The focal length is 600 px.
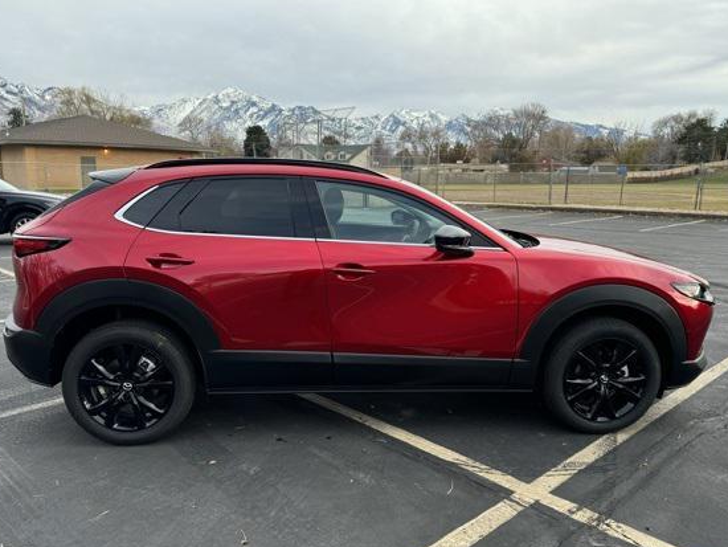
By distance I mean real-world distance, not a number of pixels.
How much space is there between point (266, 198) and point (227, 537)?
74.2 inches

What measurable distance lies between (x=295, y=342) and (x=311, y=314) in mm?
197

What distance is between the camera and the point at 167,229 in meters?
3.48

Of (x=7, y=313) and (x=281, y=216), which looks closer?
(x=281, y=216)

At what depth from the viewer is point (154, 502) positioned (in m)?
2.99

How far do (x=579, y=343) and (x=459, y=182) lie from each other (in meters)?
52.0

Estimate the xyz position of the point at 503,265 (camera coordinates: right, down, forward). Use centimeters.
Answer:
(82, -5, 351)

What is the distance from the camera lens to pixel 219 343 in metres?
3.48

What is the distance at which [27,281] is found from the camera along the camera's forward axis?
137 inches

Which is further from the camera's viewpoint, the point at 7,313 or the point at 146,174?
the point at 7,313

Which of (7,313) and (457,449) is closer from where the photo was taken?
(457,449)

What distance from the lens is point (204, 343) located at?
3474 millimetres

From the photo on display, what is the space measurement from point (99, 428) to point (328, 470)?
1418mm

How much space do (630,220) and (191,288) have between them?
62.6 feet

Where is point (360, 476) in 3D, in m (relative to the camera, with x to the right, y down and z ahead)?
(-0.02, 1.11, 3.24)

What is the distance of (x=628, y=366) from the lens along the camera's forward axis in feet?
12.1

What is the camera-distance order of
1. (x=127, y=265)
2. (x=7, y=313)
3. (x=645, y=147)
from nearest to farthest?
(x=127, y=265) → (x=7, y=313) → (x=645, y=147)

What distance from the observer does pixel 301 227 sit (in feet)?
11.6

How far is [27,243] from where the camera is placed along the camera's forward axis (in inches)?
137

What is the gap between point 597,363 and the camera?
3.68 meters

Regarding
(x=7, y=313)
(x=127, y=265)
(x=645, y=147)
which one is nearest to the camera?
(x=127, y=265)

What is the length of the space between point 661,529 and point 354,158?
47998mm

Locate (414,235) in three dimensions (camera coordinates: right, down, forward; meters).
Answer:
(0.31, -0.23, 3.61)
